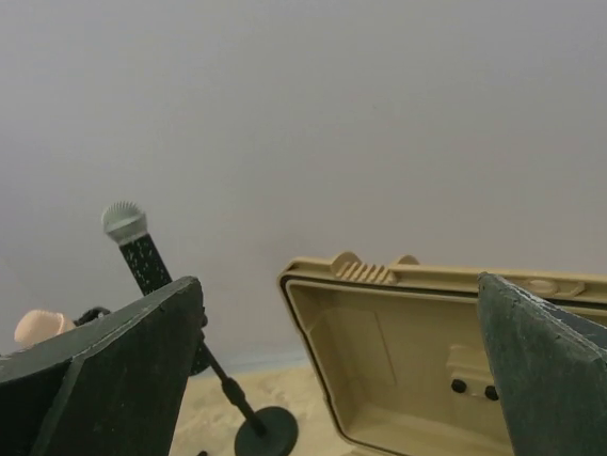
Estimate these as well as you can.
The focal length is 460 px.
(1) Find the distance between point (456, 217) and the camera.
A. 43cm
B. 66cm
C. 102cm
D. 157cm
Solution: B
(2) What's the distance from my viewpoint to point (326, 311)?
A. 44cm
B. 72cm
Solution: A
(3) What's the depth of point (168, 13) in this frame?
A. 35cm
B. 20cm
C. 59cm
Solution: C
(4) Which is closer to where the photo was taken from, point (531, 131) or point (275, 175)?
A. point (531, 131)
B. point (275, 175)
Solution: A
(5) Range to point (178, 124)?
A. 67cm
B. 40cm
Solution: A
